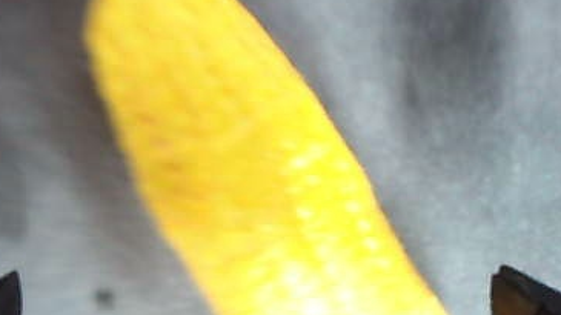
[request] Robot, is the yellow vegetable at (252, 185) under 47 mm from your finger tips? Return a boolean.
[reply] True
